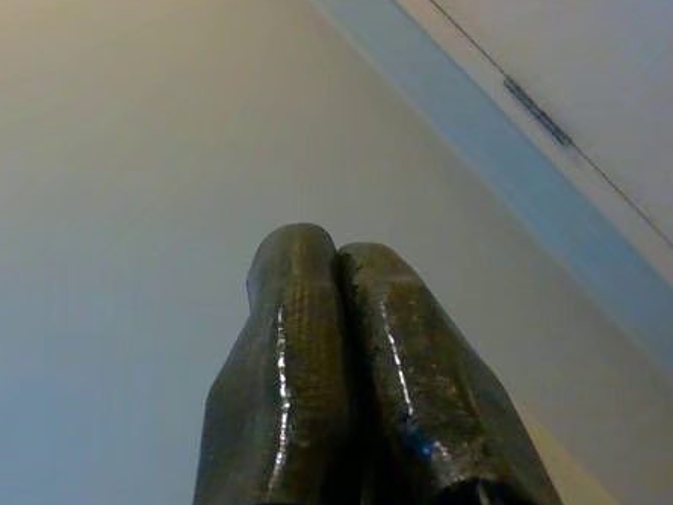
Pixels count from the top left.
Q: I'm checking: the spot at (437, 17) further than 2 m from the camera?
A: No.
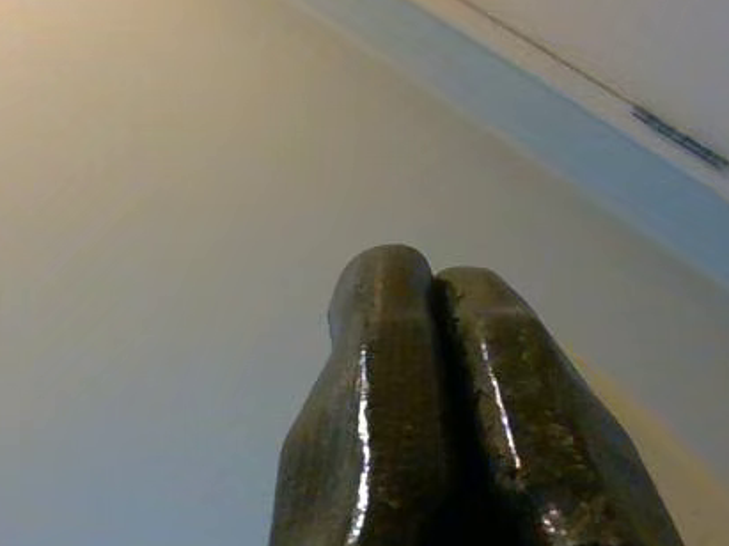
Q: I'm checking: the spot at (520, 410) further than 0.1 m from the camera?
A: No.
